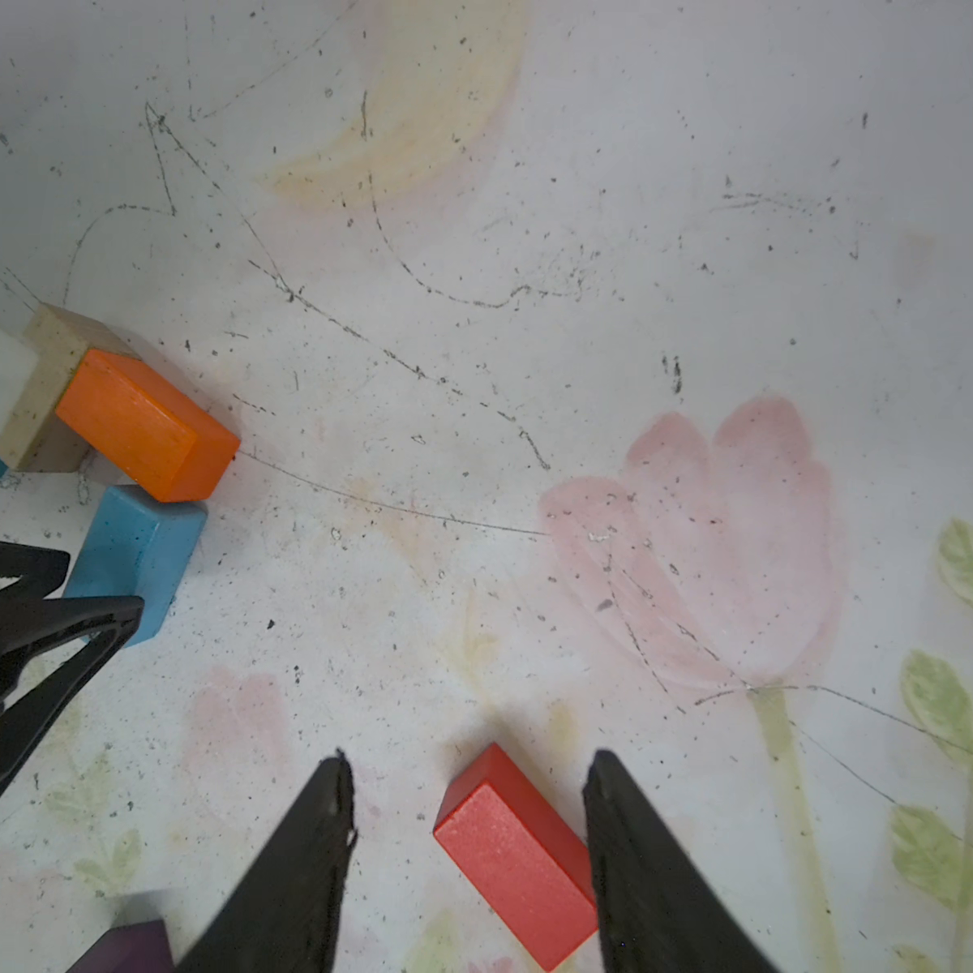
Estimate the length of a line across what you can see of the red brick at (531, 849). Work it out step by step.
Actual size ≈ 3.7 cm
Opposite edges: (480, 892), (564, 822)
Apparent size = √((564 - 480)² + (892 - 822)²) = 109 px
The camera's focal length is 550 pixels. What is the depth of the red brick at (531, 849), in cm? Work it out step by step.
Depth = focal length · actual size / apparent size = 550 · 3.7 / 109 = 18.7 cm
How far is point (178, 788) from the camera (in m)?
0.242
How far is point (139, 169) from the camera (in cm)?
24.7
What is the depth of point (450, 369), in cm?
22.2
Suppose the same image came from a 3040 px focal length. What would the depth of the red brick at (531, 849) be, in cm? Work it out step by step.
Depth = focal length · actual size / apparent size = 3040 · 3.7 / 109 = 103.2 cm
